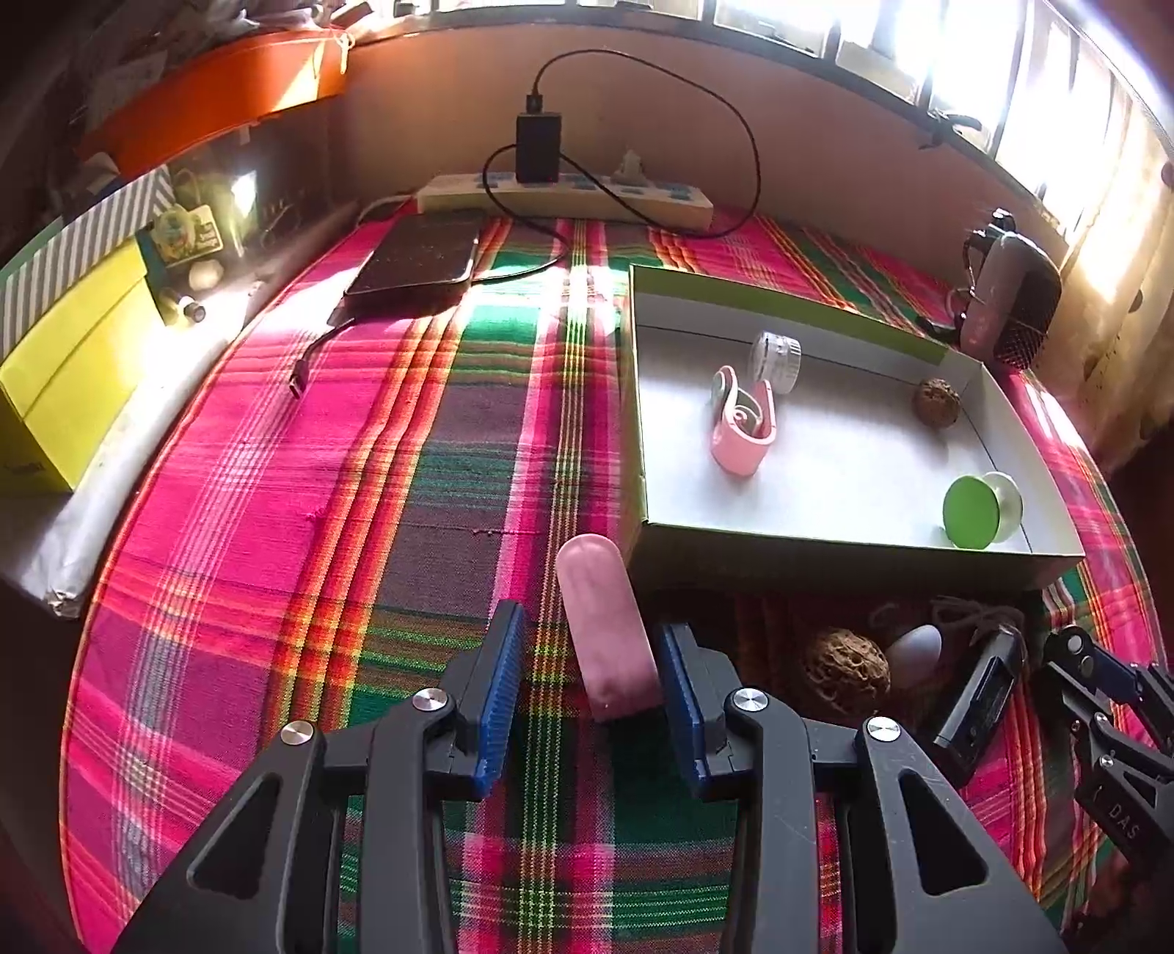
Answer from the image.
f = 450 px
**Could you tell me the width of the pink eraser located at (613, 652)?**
1.8 centimeters

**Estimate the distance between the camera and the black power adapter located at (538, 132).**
28.0 centimeters

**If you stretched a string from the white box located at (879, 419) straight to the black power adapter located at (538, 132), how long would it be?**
33.4 centimeters

